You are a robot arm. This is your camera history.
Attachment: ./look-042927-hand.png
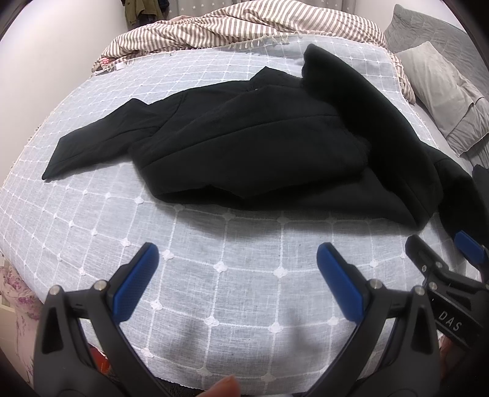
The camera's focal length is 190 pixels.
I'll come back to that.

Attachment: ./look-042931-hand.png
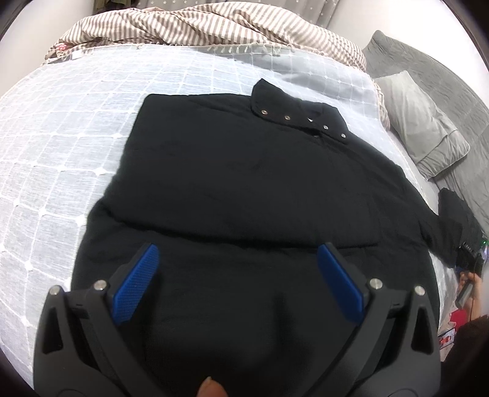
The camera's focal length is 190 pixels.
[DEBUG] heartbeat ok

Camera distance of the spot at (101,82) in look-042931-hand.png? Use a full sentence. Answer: The camera is separated from the spot at (101,82) in look-042931-hand.png by 10.1 inches.
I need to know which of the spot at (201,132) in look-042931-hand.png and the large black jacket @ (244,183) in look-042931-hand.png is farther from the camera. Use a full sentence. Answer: Comparing how far the spot at (201,132) in look-042931-hand.png and the large black jacket @ (244,183) in look-042931-hand.png are from the camera, the farther is the spot at (201,132) in look-042931-hand.png.
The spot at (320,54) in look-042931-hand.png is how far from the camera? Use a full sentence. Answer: The range from the camera to the spot at (320,54) in look-042931-hand.png is 18.9 inches.
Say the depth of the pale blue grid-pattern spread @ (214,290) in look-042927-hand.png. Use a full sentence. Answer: The depth of the pale blue grid-pattern spread @ (214,290) in look-042927-hand.png is 6.7 inches.
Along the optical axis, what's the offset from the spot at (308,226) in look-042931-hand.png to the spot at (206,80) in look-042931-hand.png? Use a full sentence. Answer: From the camera, the spot at (206,80) in look-042931-hand.png is more distant than the spot at (308,226) in look-042931-hand.png by 6.9 inches.
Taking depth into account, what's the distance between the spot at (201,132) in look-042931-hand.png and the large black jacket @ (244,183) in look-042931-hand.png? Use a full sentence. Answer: Taking depth into account, the spot at (201,132) in look-042931-hand.png and the large black jacket @ (244,183) in look-042931-hand.png are 3.4 inches apart.
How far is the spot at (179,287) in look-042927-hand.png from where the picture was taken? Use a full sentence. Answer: The scene depth at the spot at (179,287) in look-042927-hand.png is 6.7 inches.
